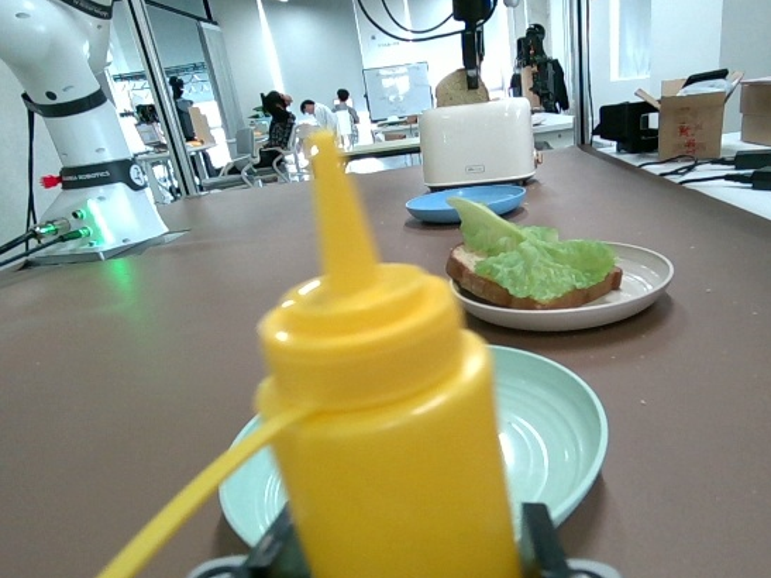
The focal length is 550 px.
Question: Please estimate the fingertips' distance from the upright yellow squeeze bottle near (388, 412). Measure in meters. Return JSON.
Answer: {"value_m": 0.092}

